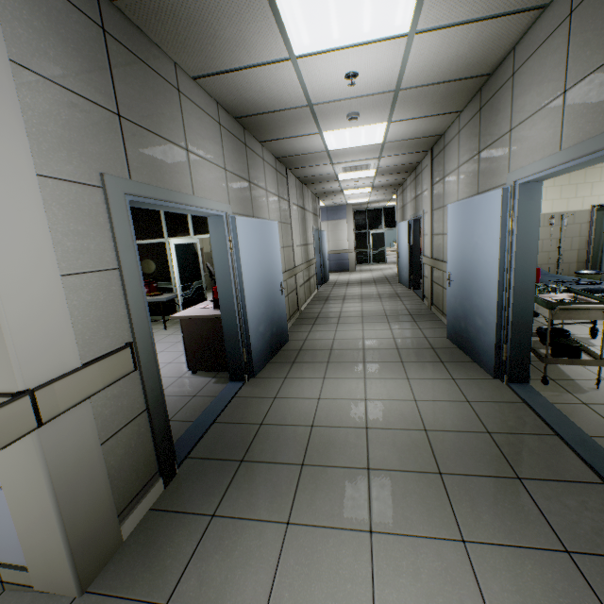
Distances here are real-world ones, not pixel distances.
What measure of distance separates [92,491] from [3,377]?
78 cm

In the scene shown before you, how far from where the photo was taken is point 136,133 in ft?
6.96

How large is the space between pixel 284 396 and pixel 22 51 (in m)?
3.20

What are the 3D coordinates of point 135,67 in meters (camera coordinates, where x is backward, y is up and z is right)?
(-2.14, 1.66, -1.18)

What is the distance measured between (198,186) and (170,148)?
0.46m

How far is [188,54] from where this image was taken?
98.5 inches

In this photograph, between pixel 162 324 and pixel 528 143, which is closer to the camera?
pixel 528 143

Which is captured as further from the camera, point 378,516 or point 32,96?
point 378,516

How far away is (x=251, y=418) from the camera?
3035 millimetres

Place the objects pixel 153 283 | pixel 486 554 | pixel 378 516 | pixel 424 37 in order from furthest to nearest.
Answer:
pixel 153 283
pixel 424 37
pixel 378 516
pixel 486 554

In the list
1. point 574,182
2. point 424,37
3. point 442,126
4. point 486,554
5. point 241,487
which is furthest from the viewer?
point 574,182

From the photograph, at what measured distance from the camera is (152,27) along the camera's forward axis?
85.7 inches

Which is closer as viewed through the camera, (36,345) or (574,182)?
(36,345)

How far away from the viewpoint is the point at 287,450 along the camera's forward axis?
8.27 feet

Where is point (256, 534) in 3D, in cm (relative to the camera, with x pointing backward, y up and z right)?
(-181, -140, -27)

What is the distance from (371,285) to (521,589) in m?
9.49

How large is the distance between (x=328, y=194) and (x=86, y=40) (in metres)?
9.81

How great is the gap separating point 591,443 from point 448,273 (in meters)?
2.62

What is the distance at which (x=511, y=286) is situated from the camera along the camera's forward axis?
3.06m

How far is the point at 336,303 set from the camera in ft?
26.7

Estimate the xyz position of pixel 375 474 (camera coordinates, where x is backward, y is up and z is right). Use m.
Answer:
(-2.20, -1.25, 0.53)

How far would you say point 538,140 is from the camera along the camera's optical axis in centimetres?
252

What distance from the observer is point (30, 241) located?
1.39 m
